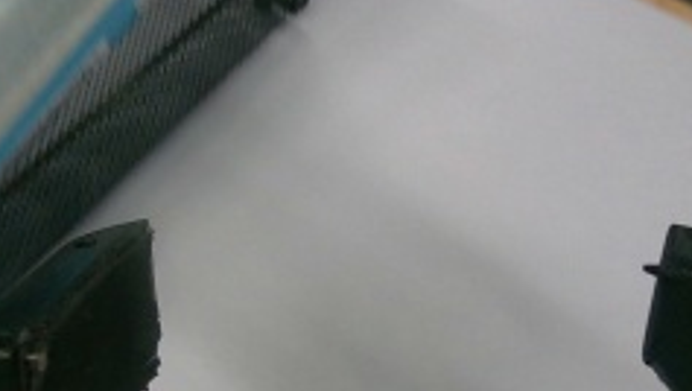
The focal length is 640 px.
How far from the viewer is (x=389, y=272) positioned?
0.872 feet

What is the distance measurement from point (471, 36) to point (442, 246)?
0.12 metres

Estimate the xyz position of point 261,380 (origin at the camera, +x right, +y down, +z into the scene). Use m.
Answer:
(-0.033, 0.072, 0.241)

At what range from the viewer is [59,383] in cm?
6.6

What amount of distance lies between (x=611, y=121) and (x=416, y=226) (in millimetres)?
116

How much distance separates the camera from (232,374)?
0.790ft

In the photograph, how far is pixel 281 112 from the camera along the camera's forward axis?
30.2cm

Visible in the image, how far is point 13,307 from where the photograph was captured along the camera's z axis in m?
0.07

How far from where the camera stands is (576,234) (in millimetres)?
280

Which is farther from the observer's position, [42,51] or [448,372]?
[448,372]

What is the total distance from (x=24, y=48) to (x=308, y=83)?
141 millimetres

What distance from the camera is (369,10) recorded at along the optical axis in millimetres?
338

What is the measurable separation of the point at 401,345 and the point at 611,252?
4.08 inches

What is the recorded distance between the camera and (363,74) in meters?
0.32

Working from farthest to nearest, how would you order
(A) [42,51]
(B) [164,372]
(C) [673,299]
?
1. (B) [164,372]
2. (A) [42,51]
3. (C) [673,299]

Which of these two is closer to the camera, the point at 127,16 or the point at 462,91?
the point at 127,16

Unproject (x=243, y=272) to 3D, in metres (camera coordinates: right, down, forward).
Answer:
(-0.042, 0.032, 0.261)

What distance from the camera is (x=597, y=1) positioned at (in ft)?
1.15

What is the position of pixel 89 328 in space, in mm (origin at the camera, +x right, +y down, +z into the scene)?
(-29, 15, 71)

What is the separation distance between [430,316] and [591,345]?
0.07 metres

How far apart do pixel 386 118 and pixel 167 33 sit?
0.377ft

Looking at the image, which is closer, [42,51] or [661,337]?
[661,337]

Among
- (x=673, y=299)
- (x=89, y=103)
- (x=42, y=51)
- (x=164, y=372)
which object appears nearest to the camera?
(x=673, y=299)
